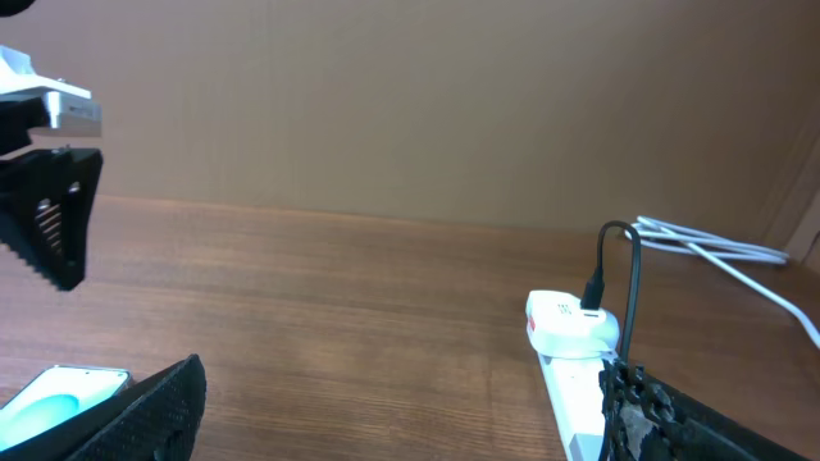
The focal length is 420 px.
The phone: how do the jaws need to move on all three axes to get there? 25.0 centimeters left, 16.2 centimeters down and 15.3 centimeters forward
